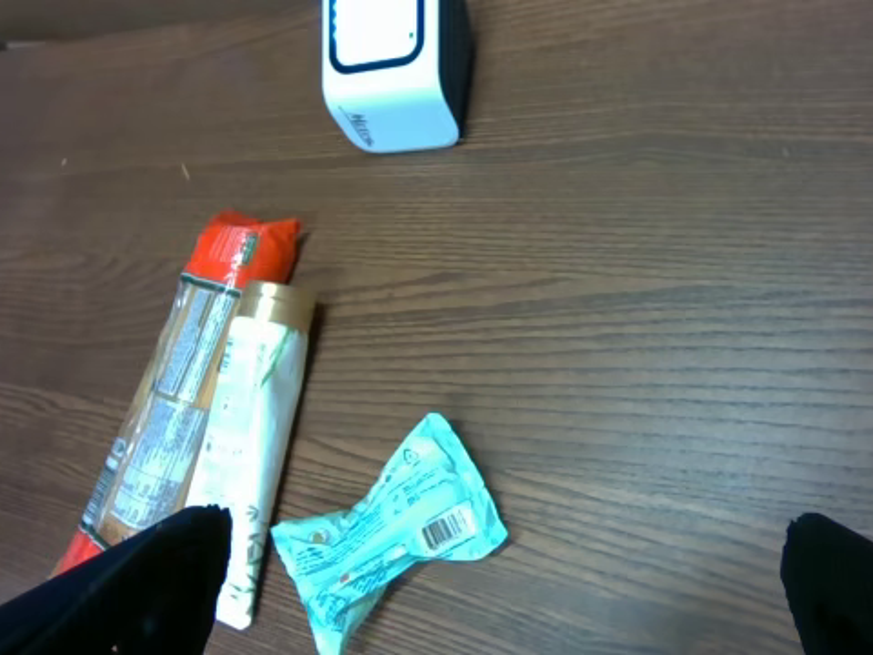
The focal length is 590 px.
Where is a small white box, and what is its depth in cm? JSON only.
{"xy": [395, 48], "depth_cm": 38.2}
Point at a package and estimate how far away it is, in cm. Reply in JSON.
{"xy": [424, 519], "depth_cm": 31.6}
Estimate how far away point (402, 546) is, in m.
0.313
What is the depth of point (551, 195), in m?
0.390
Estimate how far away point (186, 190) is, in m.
0.512
